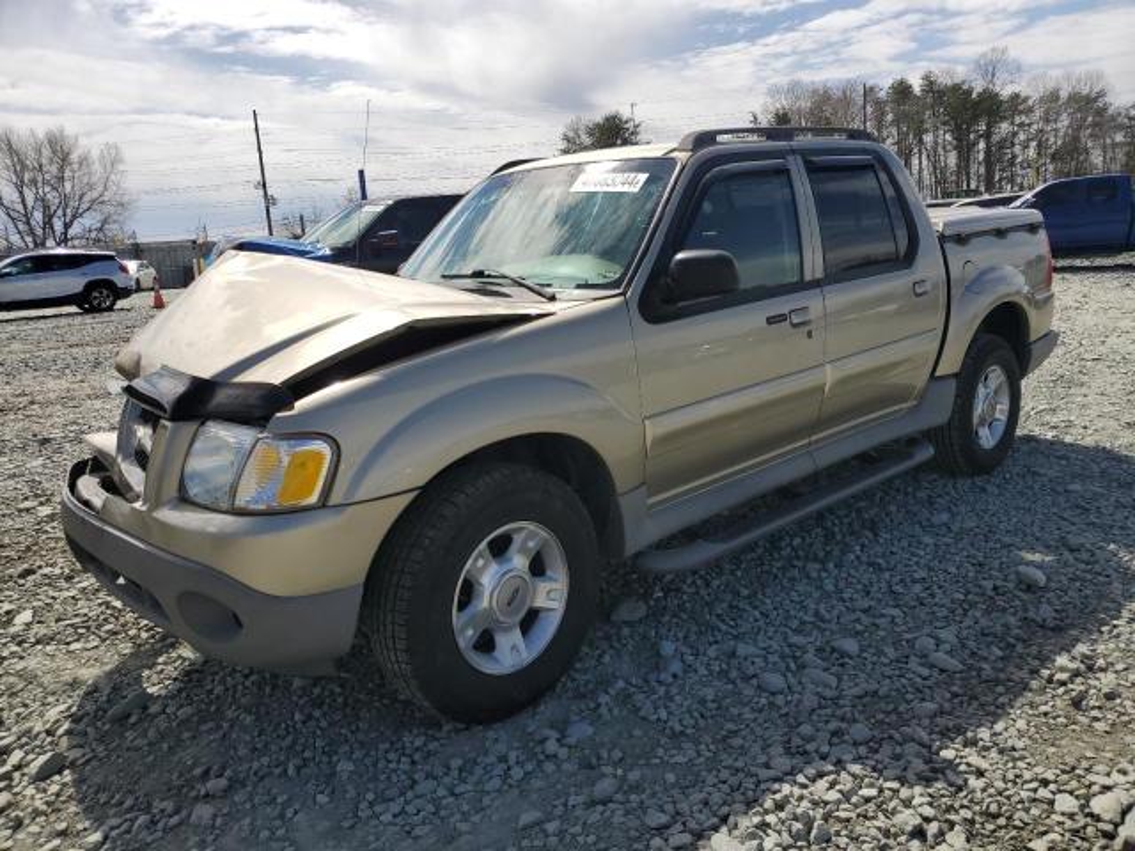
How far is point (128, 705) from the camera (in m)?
3.062
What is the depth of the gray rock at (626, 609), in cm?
356.1
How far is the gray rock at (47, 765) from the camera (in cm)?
275.8
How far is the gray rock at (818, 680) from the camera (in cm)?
304.9
